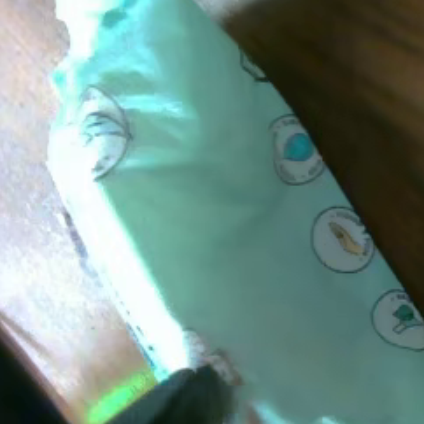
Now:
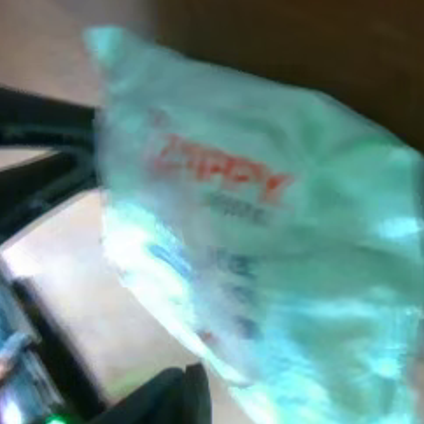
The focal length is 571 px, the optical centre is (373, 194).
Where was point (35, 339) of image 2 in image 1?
out of view
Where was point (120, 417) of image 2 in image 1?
on the gripper
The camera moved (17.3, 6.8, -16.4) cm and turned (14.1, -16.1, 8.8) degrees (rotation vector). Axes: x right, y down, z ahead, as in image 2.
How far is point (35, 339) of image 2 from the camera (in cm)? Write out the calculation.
Same point in image 1: out of view, so can't triangulate
Estimated depth ≈ 54.1 cm
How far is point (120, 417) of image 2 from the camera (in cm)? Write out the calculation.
Same point in image 1: it moves with the camera, so can't triangulate
Estimated depth ≈ 7.5 cm
